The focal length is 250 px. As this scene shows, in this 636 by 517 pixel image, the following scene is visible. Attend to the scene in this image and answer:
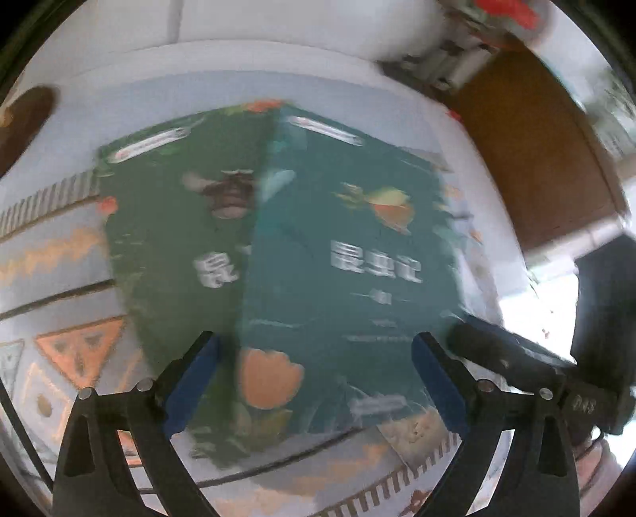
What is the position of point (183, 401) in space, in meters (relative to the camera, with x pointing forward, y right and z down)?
(0.069, -0.048, 0.049)

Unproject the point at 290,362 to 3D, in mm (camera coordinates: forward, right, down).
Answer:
(120, -13, 50)

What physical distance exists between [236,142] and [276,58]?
168 mm

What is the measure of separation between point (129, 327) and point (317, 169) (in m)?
0.157

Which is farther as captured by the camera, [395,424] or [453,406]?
[395,424]

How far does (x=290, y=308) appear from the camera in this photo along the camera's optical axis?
5.03 inches

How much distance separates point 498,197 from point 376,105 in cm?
25.7

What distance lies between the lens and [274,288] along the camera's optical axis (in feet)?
0.421

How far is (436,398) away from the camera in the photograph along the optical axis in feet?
0.249

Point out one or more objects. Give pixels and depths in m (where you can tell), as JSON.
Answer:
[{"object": "patterned grey-and-orange mat", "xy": [59, 246]}, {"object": "darker green book", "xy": [175, 246], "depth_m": 0.120}]

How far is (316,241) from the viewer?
145mm

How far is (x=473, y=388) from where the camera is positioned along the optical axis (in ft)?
0.205

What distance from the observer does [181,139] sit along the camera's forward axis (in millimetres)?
135

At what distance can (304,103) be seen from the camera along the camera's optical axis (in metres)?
0.194

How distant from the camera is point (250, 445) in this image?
0.110 m

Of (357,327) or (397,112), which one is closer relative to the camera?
(357,327)

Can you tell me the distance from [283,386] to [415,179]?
0.197m
